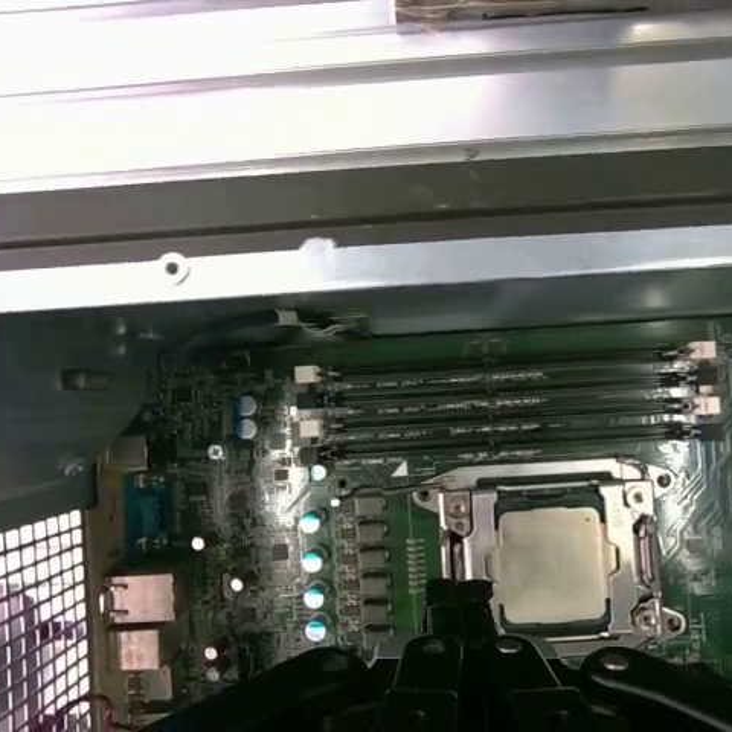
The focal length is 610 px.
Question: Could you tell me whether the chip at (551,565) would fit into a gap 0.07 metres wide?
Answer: yes

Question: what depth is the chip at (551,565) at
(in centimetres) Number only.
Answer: 22.9

